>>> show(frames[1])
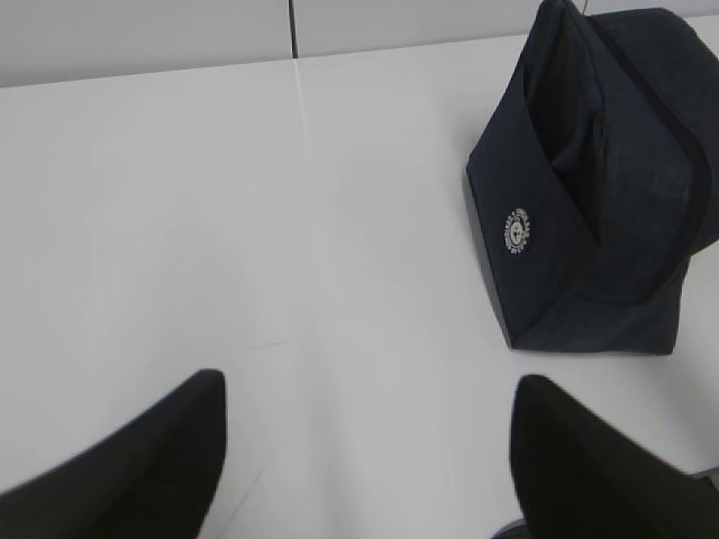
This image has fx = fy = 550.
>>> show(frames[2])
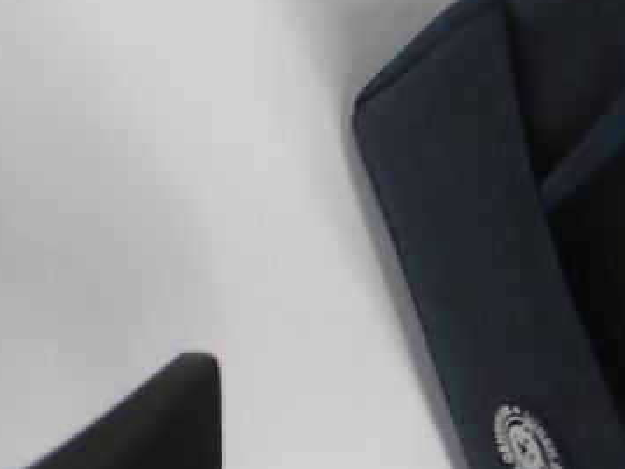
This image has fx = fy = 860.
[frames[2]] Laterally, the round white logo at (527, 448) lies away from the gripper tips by 36 mm to the right.
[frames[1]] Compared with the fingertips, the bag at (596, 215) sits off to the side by 136 mm to the right.
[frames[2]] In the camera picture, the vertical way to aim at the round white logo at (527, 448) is down.
